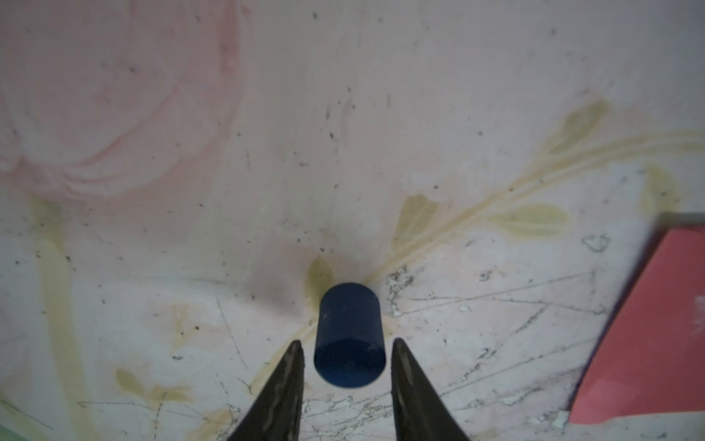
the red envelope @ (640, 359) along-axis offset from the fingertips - 1.1 cm
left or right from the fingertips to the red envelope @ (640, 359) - right
